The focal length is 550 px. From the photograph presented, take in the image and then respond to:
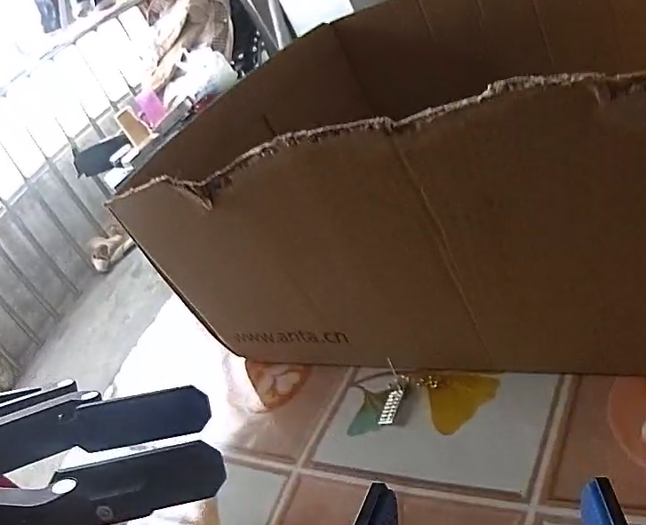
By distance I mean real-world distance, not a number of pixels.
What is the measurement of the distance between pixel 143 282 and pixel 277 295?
6.325ft

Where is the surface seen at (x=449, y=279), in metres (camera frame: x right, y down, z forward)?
(0.037, 0.005, 0.155)

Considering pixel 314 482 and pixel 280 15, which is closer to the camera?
pixel 314 482

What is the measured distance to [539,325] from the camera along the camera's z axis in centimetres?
15.0

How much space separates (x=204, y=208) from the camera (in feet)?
0.612

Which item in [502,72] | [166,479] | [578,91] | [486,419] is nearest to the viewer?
[578,91]

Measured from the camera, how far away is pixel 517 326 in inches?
6.10

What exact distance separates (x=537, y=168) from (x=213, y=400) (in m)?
0.196

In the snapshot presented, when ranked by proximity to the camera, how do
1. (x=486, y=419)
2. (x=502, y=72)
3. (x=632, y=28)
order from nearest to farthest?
(x=486, y=419) → (x=632, y=28) → (x=502, y=72)

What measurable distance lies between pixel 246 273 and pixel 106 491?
10.2cm

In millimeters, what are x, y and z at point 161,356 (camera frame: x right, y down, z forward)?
(-101, 52, 322)

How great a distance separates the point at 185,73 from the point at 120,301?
2.833ft

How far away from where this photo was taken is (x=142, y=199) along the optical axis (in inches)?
7.99

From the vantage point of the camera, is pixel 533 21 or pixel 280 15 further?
pixel 280 15

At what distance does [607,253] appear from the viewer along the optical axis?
121 millimetres

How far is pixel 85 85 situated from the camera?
7.928 ft

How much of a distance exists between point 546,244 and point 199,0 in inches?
87.39

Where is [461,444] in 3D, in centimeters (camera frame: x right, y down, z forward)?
(4.3, 5.8, 16.2)

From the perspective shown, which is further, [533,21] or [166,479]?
[533,21]

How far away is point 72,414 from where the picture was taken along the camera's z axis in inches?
6.70

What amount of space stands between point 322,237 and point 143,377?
0.646ft

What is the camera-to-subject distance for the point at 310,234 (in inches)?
6.69

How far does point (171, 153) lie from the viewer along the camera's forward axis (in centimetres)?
25.6
